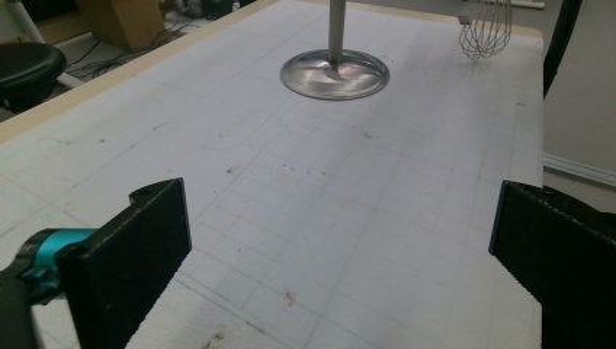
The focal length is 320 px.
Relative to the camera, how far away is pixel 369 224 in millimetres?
252

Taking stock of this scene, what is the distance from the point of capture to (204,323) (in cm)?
19.9

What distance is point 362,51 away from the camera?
0.492 meters

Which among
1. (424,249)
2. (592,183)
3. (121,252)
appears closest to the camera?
(121,252)

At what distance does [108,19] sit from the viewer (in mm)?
1979

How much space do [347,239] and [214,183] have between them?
132mm

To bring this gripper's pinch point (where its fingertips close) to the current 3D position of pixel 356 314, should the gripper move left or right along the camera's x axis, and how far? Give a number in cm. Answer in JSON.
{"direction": "right", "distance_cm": 2.1}

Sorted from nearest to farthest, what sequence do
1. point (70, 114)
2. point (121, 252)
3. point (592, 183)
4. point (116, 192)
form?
point (121, 252), point (116, 192), point (70, 114), point (592, 183)

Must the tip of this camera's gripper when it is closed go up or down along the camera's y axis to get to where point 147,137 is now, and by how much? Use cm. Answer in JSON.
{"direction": "up", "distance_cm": 4.8}

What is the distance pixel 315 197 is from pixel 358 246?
0.059m

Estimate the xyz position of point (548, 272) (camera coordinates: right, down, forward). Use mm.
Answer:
(54, 22, 71)

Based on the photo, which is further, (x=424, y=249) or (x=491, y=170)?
(x=491, y=170)

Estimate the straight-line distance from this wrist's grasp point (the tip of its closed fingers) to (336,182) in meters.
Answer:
0.174

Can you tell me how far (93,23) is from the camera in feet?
6.899

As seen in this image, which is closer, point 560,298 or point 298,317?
point 560,298

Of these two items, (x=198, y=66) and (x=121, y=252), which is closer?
(x=121, y=252)

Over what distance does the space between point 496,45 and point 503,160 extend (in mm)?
301

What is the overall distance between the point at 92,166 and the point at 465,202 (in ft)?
1.151

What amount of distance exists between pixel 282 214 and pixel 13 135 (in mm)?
328

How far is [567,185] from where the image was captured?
1.104m

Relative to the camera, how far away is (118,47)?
6.926 feet

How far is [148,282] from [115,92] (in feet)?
1.400

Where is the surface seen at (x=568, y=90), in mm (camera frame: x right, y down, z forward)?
(1287, -414, 1545)

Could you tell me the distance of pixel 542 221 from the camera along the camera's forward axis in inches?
2.85

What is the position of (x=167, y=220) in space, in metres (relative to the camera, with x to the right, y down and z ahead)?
(-0.037, 0.012, 0.083)

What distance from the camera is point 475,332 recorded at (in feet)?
0.631

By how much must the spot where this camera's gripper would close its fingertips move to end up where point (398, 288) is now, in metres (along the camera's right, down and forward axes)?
(0.052, 0.070, 0.100)
